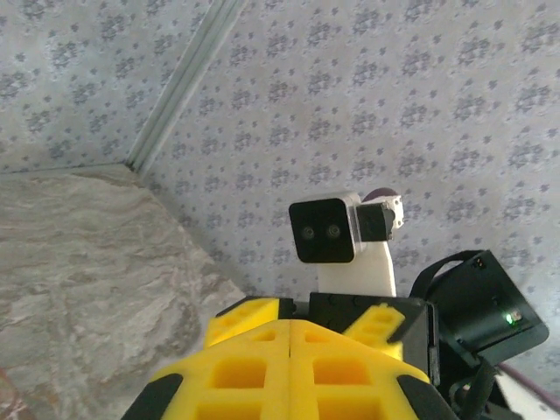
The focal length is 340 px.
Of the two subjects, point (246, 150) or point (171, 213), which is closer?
point (246, 150)

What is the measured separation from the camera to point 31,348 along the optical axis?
426mm

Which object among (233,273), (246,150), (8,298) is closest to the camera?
(8,298)

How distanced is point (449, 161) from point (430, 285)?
0.409 metres

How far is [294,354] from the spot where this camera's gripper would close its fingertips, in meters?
0.023

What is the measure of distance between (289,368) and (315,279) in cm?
68.5

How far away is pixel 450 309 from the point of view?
0.774 ft

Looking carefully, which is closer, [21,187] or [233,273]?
[21,187]

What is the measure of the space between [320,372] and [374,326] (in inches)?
3.47

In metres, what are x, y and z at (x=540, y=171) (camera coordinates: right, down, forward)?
(0.411, -0.062, 0.545)

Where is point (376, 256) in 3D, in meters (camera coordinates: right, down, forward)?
(0.054, 0.027, 0.200)

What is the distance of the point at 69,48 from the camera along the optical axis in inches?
20.95

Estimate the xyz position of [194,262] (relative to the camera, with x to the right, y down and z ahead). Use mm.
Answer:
(-187, 109, 718)

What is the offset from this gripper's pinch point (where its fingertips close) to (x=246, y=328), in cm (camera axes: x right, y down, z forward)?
(-2.1, 2.5, 8.2)

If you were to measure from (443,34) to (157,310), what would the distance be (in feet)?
2.181

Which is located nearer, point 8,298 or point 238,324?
point 238,324

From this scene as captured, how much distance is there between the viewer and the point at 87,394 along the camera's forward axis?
428mm

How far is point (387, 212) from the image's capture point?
197mm

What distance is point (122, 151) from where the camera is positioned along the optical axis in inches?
31.84

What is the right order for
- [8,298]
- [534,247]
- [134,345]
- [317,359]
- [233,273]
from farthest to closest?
[233,273]
[534,247]
[134,345]
[8,298]
[317,359]

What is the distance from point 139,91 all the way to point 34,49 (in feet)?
0.733

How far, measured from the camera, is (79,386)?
0.428 meters

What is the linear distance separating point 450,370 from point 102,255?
554mm

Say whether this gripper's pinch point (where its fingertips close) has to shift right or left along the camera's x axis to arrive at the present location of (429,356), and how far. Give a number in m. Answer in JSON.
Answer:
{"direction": "right", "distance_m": 0.072}

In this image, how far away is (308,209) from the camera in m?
0.212

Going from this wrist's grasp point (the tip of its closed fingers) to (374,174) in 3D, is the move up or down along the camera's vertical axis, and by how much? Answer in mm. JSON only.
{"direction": "up", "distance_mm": 103}

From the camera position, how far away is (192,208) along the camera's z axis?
0.836m
